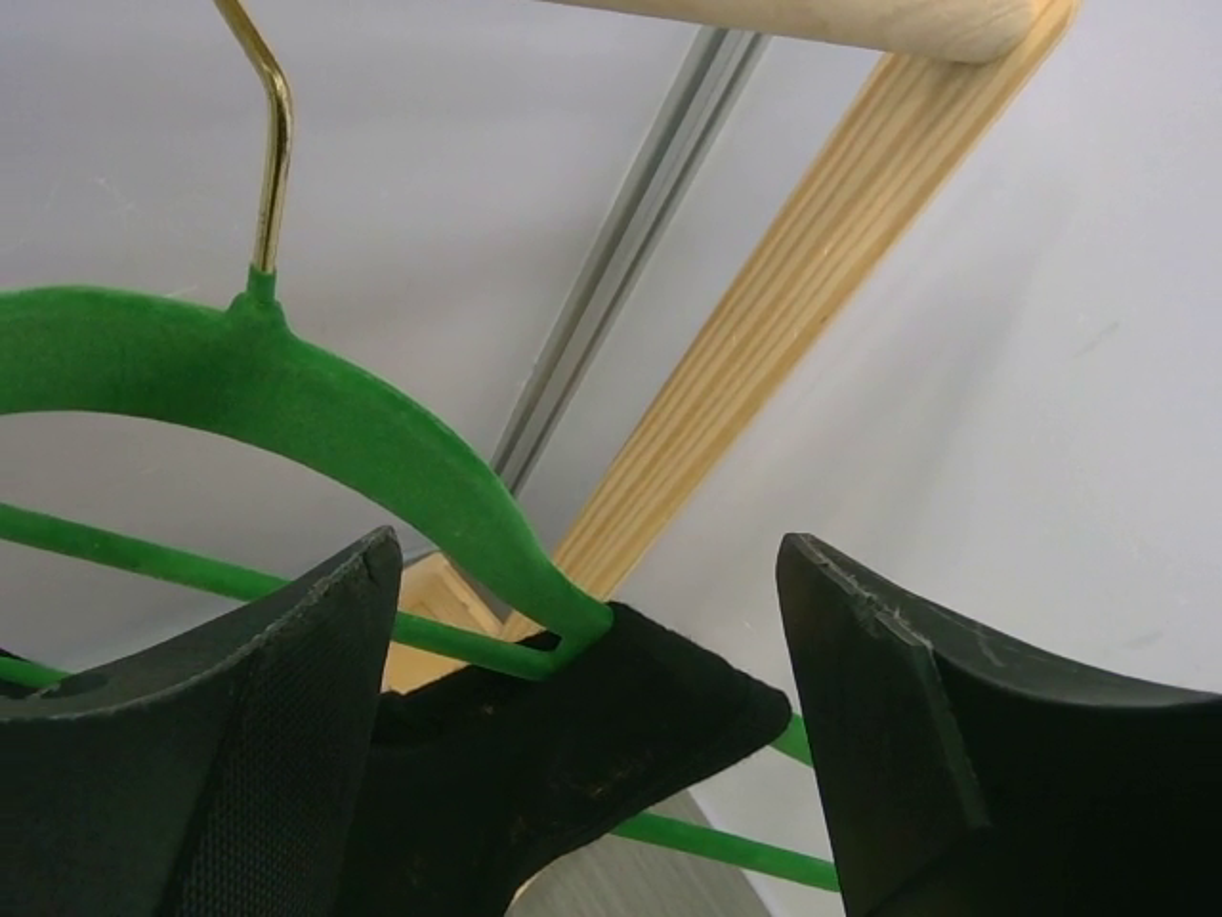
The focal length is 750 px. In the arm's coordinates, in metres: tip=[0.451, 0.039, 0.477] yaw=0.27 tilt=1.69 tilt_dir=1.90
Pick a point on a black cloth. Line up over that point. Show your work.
Black cloth: pixel (499, 774)
Where the gripper would land: (546, 622)
Error right in the picture ≈ 0.006 m (as if seen from straight overhead; perspective puts the point's pixel left of the landing spot)
Error up in the picture ≈ -0.016 m
Picture right, in the arm's axes = (cos(yaw), sin(yaw)) = (cos(0.27), sin(0.27)) = (0.964, 0.267)
Picture up, in the arm's axes = (-sin(yaw), cos(yaw)) = (-0.267, 0.964)
Move = error right × picture right + error up × picture up = 0.006 × (0.964, 0.267) + (-0.016) × (-0.267, 0.964) = (0.010, -0.014) m
New position = tip + move = (0.451, 0.039) + (0.010, -0.014) = (0.461, 0.025) m
Length of the move = √(0.010² + (-0.014)²) = 0.017 m
Lined up before moving (within 0.02 m)? 0.017 < 0.02, so yes
